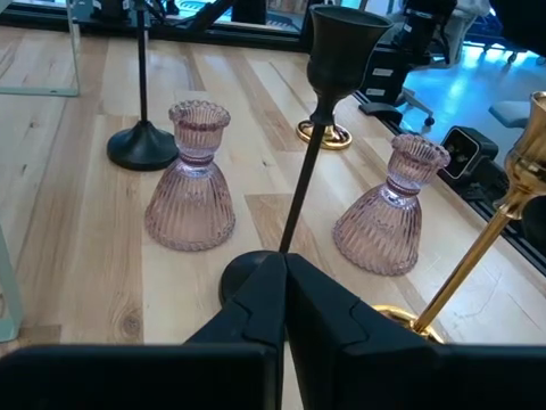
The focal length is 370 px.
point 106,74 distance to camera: 48.3 cm
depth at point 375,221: 28.3 cm
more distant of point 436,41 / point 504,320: point 436,41
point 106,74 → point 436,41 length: 66.7 cm
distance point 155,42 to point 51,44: 16.1 cm
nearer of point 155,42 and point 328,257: point 328,257
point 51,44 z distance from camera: 53.2 cm
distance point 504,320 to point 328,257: 13.3 cm
